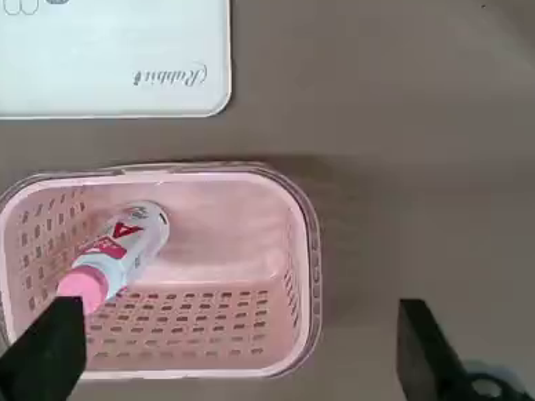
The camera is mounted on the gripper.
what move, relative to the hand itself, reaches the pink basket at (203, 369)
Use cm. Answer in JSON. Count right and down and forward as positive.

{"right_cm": -6.2, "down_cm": 21.3, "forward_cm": 31.6}

